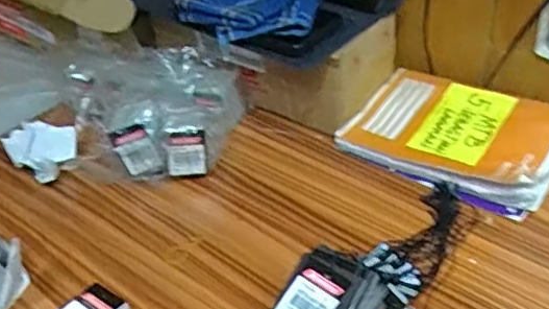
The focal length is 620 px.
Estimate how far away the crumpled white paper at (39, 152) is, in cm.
63.9
